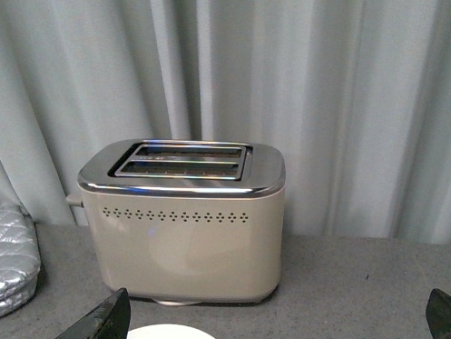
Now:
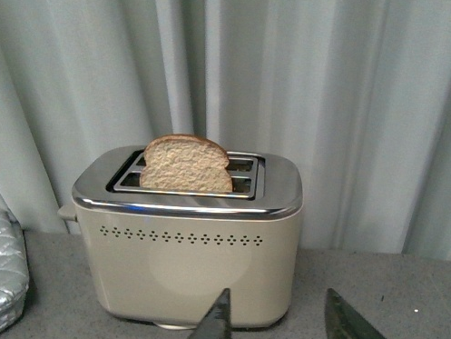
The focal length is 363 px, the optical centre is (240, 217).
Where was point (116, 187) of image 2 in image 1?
[117, 173]
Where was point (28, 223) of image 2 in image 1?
[39, 216]
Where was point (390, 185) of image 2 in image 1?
[374, 173]
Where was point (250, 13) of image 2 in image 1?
[237, 15]
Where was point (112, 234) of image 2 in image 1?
[113, 215]
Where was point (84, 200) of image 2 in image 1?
[89, 184]
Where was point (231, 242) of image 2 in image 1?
[220, 219]
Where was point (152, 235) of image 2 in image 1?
[149, 215]
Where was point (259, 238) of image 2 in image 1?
[244, 215]
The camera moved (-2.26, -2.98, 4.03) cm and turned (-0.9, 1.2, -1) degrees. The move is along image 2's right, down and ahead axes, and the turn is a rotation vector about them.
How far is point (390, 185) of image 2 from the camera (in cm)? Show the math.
Same point in image 1: (374, 173)
Lens distortion: small
With the camera's turn undone = (374, 173) rotated by (0.9, -1.2, 1) degrees = (366, 170)
Parallax in x = 366 − 390 = -24 px
Pixels from centre = 366 − 240 = 126 px
Depth = (focal length × move right − pixels from centre × move ahead) ÷ parallax = (363 × (-2.26) − 126 × 4.03) ÷ (-24) = (-820.38 − 507.78) ÷ (-24) = -1328.16 ÷ (-24) = 55.3 cm
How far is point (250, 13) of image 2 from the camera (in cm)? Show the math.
Same point in image 1: (237, 15)
Lens distortion: small
With the camera's turn undone = (237, 15) rotated by (0.9, -1.2, 1) degrees = (233, 7)
Parallax in x = 233 − 250 = -17 px
Pixels from centre = 233 − 240 = -7 px
Depth = (focal length × move right − pixels from centre × move ahead) ÷ parallax = (363 × (-2.26) − (-7) × 4.03) ÷ (-17) = (-820.38 − (-28.21)) ÷ (-17) = -792.17 ÷ (-17) = 46.6 cm
